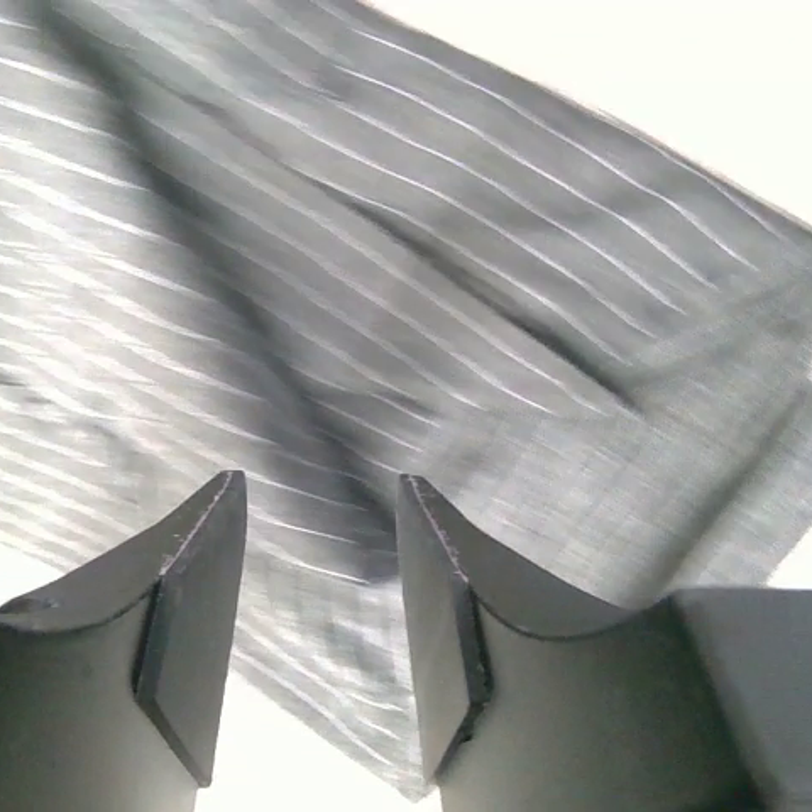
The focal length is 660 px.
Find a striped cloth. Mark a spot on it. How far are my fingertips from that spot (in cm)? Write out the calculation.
Where the fingertips would meet: at (318, 485), depth: about 14.9 cm
Striped cloth: at (122, 249), depth: about 23.3 cm
Forward = object depth - fingertip depth = 23.3 - 14.9 = 8.4 cm
Right of the fingertips: about -7.1 cm
Down from the fingertips: about -7.3 cm
Total distance = sqrt(forward^2 + right^2 + down^2) = sqrt(8.4^2 + (-7.1)^2 + (-7.3)^2) = 13.2 cm
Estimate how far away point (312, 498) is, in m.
0.254
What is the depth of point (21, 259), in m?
0.244
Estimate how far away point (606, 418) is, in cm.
22.6
